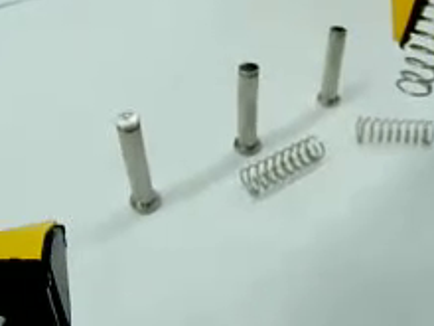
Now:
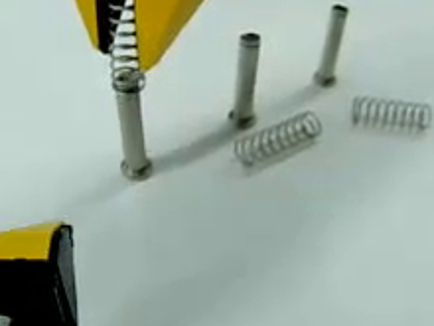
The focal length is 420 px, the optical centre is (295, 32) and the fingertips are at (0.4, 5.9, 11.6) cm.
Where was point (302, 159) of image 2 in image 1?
[308, 184]
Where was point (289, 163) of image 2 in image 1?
[294, 187]
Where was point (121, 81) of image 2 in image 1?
[123, 120]
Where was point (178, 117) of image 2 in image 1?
[183, 150]
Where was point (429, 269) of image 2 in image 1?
out of view
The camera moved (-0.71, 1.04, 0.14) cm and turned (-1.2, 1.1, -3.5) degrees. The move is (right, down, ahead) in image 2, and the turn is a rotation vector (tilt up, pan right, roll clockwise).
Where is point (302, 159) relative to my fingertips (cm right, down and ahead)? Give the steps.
In image 1: (308, 184)
Lens distortion: too large to triangulate
Depth by eye ~ 23.3 cm
Right of the camera ~ 0.4 cm
Down from the camera ~ 7.3 cm
Offset = (right, down, depth) - fingertips = (0.4, 7.3, 23.3) - (0.4, 5.9, 11.6) = (0.0, 1.4, 11.7) cm
Between the fingers? no
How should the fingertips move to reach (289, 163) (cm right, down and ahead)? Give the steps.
In image 1: (294, 187)
Lens distortion: too large to triangulate
Depth by eye ~ 22.9 cm
Right of the camera ~ -0.4 cm
Down from the camera ~ 7.4 cm
Offset = (right, down, depth) - fingertips = (-0.4, 7.4, 22.9) - (0.4, 5.9, 11.6) = (-0.8, 1.5, 11.3) cm
Between the fingers? no
